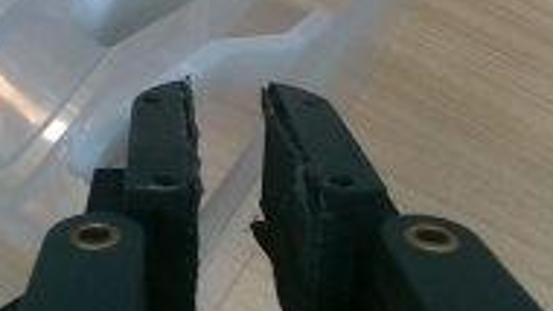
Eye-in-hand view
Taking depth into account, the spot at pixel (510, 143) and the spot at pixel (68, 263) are 7.7 in apart.
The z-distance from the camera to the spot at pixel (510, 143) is 9.1 in.
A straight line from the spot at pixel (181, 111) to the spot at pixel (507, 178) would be 6.2 in long.
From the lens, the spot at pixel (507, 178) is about 8.9 in away.
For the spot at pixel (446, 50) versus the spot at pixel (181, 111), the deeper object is the spot at pixel (446, 50).
